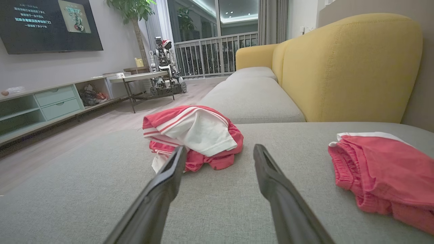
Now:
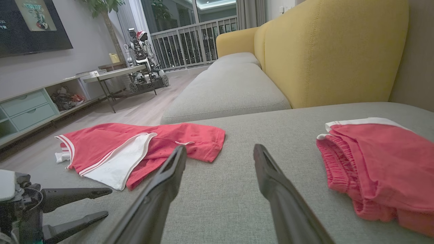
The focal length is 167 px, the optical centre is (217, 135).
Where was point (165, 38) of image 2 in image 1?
[187, 48]
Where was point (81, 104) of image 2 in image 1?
[104, 102]
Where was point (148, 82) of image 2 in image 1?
[167, 87]
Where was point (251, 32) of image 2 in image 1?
[271, 48]
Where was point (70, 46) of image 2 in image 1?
[101, 48]
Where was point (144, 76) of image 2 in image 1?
[165, 81]
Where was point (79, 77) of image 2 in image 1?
[106, 77]
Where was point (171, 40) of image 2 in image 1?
[193, 50]
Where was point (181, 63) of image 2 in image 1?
[200, 72]
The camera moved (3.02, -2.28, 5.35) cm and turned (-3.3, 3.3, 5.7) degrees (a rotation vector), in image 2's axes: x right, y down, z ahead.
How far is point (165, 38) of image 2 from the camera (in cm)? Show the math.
Match in image 1: (187, 48)
Lens distortion: small
Without the rotation = (187, 48) rotated by (3.3, -3.3, -5.7) degrees = (166, 38)
Disparity in x = 166 - 165 = 1 px, too small to triangulate
Estimated depth ≈ 386.9 cm
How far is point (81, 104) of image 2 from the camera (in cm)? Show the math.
Match in image 1: (104, 102)
Lens distortion: small
Without the rotation = (104, 102) rotated by (3.3, -3.3, -5.7) degrees = (85, 103)
Disparity in x = 85 - 81 = 4 px, too small to triangulate
Estimated depth ≈ 223.2 cm
